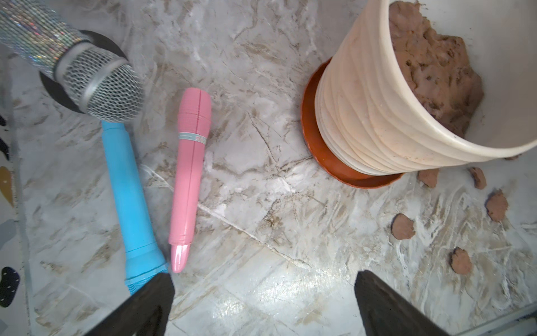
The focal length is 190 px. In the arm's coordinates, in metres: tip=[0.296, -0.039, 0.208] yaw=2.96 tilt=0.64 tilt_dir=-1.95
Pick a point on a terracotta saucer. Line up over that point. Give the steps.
Terracotta saucer: pixel (358, 180)
Where the gripper would land: (246, 230)
Gap right in the image: about 0.188 m
Gap up in the image: about 0.075 m
Image right, in the arm's axes = (cos(yaw), sin(yaw)) = (cos(2.96), sin(2.96)) = (-0.984, 0.181)
Image up, in the arm's axes = (-sin(yaw), cos(yaw)) = (-0.181, -0.984)
Move = gap right * image right + gap up * image up = 0.188 * (-0.984, 0.181) + 0.075 * (-0.181, -0.984) = (-0.199, -0.040) m
New position = tip + move = (0.296, -0.039) + (-0.199, -0.040) = (0.097, -0.079) m
Length of the move = sqrt((-0.199)^2 + (-0.040)^2) = 0.203 m
Lined up before the move (within 0.02 m)? 0.203 >= 0.02, so no
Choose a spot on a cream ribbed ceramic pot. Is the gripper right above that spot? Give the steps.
Cream ribbed ceramic pot: pixel (381, 133)
Where the gripper would land: (246, 230)
Gap right in the image: about 0.128 m
Gap up in the image: about 0.103 m
Image right, in the arm's axes = (cos(yaw), sin(yaw)) = (cos(2.96), sin(2.96)) = (-0.984, 0.181)
Image up, in the arm's axes = (-sin(yaw), cos(yaw)) = (-0.181, -0.984)
Move = gap right * image right + gap up * image up = 0.128 * (-0.984, 0.181) + 0.103 * (-0.181, -0.984) = (-0.145, -0.078) m
New position = tip + move = (0.296, -0.039) + (-0.145, -0.078) = (0.151, -0.117) m
Length of the move = sqrt((-0.145)^2 + (-0.078)^2) = 0.165 m
Lined up (within 0.02 m)? 0.165 >= 0.02, so no
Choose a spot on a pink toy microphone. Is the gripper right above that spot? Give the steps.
Pink toy microphone: pixel (194, 107)
Where the gripper would land: (246, 230)
Gap right in the image: about -0.074 m
Gap up in the image: about 0.158 m
Image right, in the arm's axes = (cos(yaw), sin(yaw)) = (cos(2.96), sin(2.96)) = (-0.984, 0.181)
Image up, in the arm's axes = (-sin(yaw), cos(yaw)) = (-0.181, -0.984)
Move = gap right * image right + gap up * image up = -0.074 * (-0.984, 0.181) + 0.158 * (-0.181, -0.984) = (0.044, -0.169) m
New position = tip + move = (0.296, -0.039) + (0.044, -0.169) = (0.340, -0.208) m
Length of the move = sqrt(0.044^2 + (-0.169)^2) = 0.175 m
Lined up (within 0.02 m)? 0.175 >= 0.02, so no
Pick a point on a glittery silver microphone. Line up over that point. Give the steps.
Glittery silver microphone: pixel (99, 81)
Where the gripper would land: (246, 230)
Gap right in the image: about -0.113 m
Gap up in the image: about 0.118 m
Image right, in the arm's axes = (cos(yaw), sin(yaw)) = (cos(2.96), sin(2.96)) = (-0.984, 0.181)
Image up, in the arm's axes = (-sin(yaw), cos(yaw)) = (-0.181, -0.984)
Move = gap right * image right + gap up * image up = -0.113 * (-0.984, 0.181) + 0.118 * (-0.181, -0.984) = (0.090, -0.137) m
New position = tip + move = (0.296, -0.039) + (0.090, -0.137) = (0.386, -0.176) m
Length of the move = sqrt(0.090^2 + (-0.137)^2) = 0.164 m
Lined up before the move (within 0.02 m)? 0.164 >= 0.02, so no
